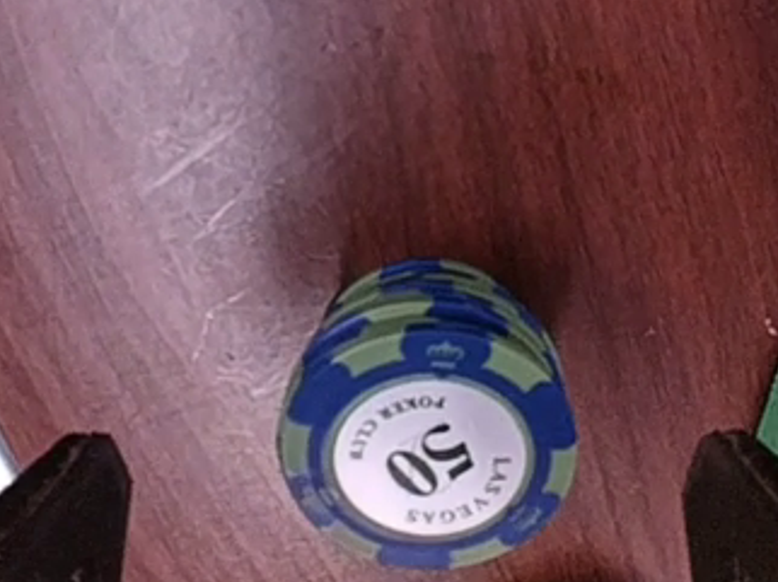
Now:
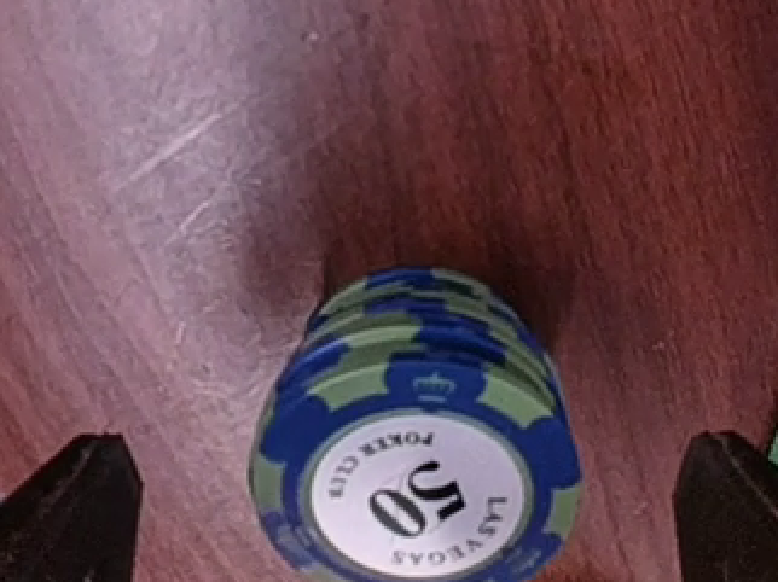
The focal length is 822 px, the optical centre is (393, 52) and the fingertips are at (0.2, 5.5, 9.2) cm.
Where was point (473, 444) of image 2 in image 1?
[480, 407]
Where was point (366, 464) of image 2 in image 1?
[384, 427]
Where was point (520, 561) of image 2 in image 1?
[523, 519]
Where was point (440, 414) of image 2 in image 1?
[451, 379]
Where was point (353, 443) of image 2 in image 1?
[373, 407]
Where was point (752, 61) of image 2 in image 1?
[732, 69]
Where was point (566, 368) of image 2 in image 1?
[564, 352]
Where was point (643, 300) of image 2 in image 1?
[635, 290]
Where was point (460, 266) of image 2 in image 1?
[465, 258]
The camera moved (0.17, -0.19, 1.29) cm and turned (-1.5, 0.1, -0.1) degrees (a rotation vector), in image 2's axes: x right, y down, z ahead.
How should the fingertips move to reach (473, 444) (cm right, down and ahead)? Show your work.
Same point in image 1: (480, 407)
Lens distortion: too large to triangulate
Depth ≈ 8.6 cm
Right of the camera ≈ 0.9 cm
Down from the camera ≈ 4.5 cm
Offset = (right, down, depth) - fingertips = (0.9, 4.5, 8.6) - (0.2, 5.5, 9.2) = (0.7, -1.0, -0.6) cm
Between the fingers? maybe
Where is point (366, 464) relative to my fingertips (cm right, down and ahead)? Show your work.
Same point in image 1: (384, 427)
Lens distortion: too large to triangulate
Depth ≈ 8.7 cm
Right of the camera ≈ -0.3 cm
Down from the camera ≈ 4.8 cm
Offset = (right, down, depth) - fingertips = (-0.3, 4.8, 8.7) - (0.2, 5.5, 9.2) = (-0.5, -0.7, -0.5) cm
Between the fingers? yes
